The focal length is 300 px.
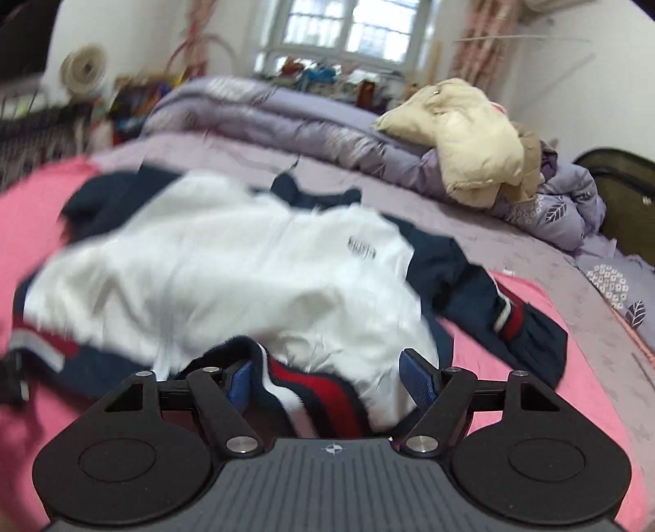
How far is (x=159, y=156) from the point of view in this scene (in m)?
0.690

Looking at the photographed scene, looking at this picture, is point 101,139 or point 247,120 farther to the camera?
point 101,139

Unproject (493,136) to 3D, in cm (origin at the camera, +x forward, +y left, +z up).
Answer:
(72.9, -46.1, 42.5)

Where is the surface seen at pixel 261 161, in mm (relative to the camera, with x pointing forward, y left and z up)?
(793, 203, 337)

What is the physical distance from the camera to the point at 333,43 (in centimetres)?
240.3

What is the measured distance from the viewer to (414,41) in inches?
90.59

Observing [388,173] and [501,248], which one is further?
[388,173]

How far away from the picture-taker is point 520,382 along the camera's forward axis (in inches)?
2.99

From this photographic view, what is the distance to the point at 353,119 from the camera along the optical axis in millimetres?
890

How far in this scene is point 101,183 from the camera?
37.9 cm

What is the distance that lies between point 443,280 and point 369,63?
299.3cm

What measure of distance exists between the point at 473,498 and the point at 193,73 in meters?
2.785

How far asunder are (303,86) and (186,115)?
6.705 feet

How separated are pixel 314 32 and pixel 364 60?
0.627m

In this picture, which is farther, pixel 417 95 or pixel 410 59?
pixel 410 59

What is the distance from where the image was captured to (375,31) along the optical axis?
2304mm

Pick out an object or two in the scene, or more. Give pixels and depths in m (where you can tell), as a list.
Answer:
- dark headboard (622, 197)
- folded hem (319, 389)
- rolled purple duvet (287, 123): 0.893 m
- jacket (246, 278)
- cream padded coat (471, 139): 0.743 m

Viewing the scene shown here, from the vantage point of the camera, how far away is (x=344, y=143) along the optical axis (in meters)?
0.874
